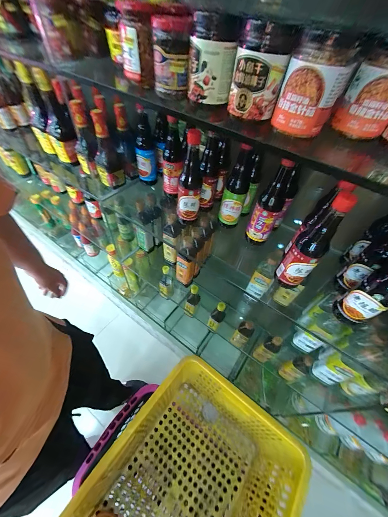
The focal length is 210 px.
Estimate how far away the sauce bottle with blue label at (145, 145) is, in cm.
65.4
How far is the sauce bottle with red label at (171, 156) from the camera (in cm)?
59.1
